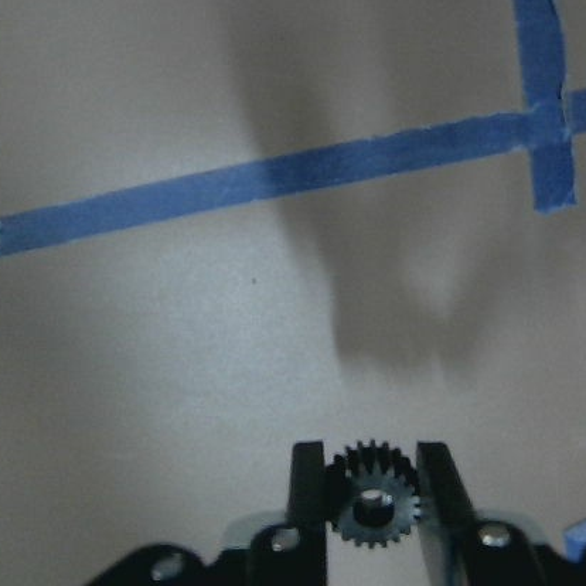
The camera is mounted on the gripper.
Describe the move, relative to the hand, that would put the fingertips at the small dark toothed bearing gear at x=375, y=508. [meters] -> 0.001m to the right, 0.002m down and 0.008m back, gripper frame.
